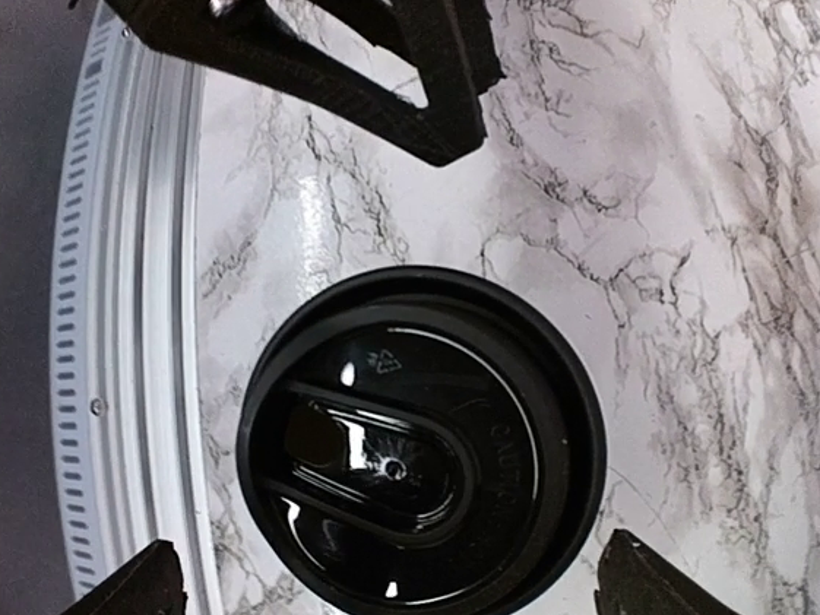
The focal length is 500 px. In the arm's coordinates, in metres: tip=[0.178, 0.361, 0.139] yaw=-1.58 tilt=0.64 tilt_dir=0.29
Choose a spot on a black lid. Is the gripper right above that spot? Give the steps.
Black lid: pixel (420, 446)
Going straight down, the gripper lands at: (404, 554)
Error right in the image ≈ 0.005 m
Error up in the image ≈ 0.025 m
Image right, in the arm's axes = (cos(yaw), sin(yaw)) = (cos(-1.58), sin(-1.58)) = (-0.009, -1.000)
Image up, in the arm's axes = (-sin(yaw), cos(yaw)) = (1.000, -0.009)
Move = error right × image right + error up × image up = 0.005 × (-0.009, -1.000) + 0.025 × (1.000, -0.009) = (0.025, -0.005) m
Goal = tip + move = (0.178, 0.361) + (0.025, -0.005) = (0.203, 0.356) m
Length of the move = √(0.025² + (-0.005)²) = 0.025 m
Lined up (within 0.02 m)? 0.025 ≥ 0.02, so no
